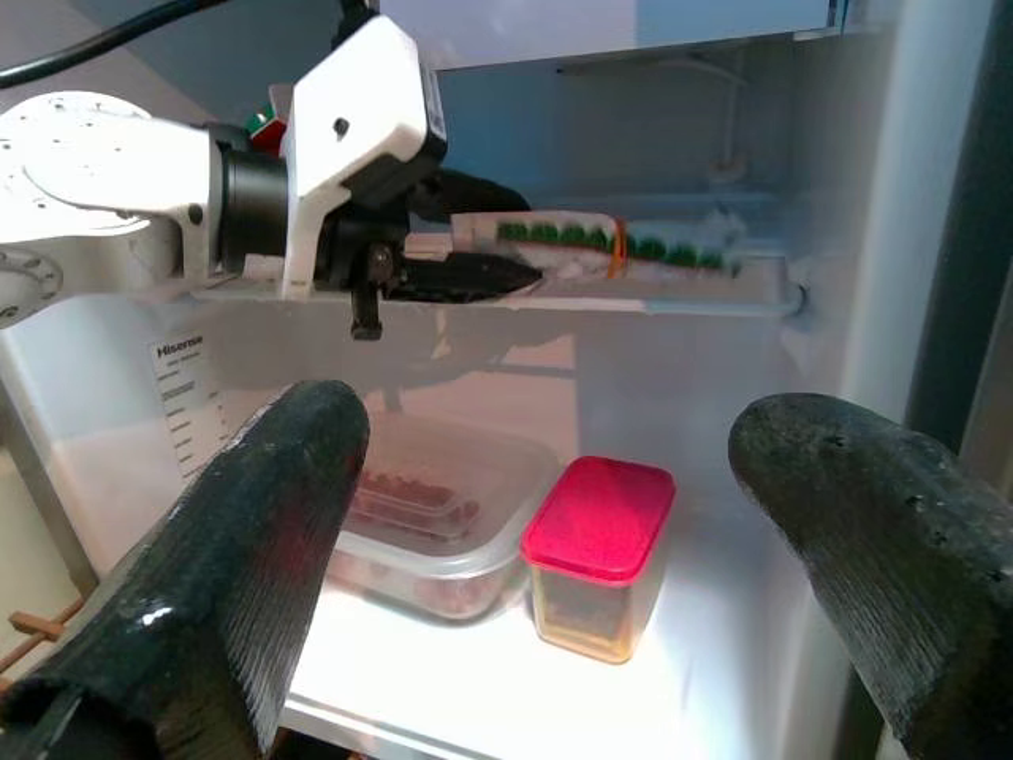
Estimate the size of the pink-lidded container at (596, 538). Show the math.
Actual span ≈ 10.2 cm
Opposite edges: (574, 650), (612, 459)
Span in the image = √((612 − 574)² + (650 − 459)²) = 195 px
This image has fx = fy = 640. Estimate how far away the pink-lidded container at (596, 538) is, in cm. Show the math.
Depth = focal length × actual span / span in the image = 640 × 10.2 / 195 = 33.5 cm
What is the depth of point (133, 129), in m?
0.21
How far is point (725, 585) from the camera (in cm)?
35.1
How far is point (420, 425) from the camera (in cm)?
46.3
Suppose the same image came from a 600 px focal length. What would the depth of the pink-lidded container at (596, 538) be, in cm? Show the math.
Depth = focal length × actual span / span in the image = 600 × 10.2 / 195 = 31.4 cm
